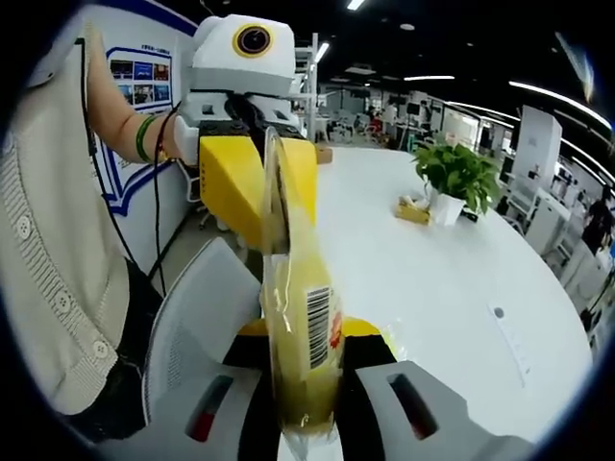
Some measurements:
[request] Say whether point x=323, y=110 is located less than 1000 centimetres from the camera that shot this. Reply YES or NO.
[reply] YES
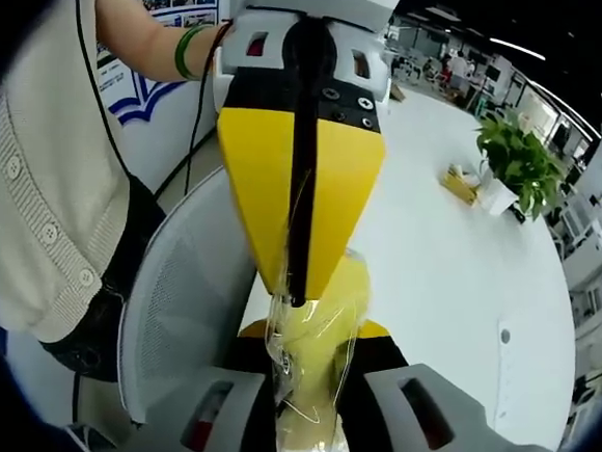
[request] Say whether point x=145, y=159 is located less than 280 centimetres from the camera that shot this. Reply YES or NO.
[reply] YES
